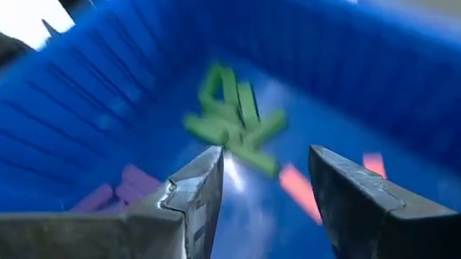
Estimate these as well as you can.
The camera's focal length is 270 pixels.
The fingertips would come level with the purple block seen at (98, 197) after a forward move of 0.248 m.
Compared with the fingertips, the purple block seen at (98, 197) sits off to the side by 0.234 m left.
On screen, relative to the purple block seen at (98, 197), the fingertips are higher.
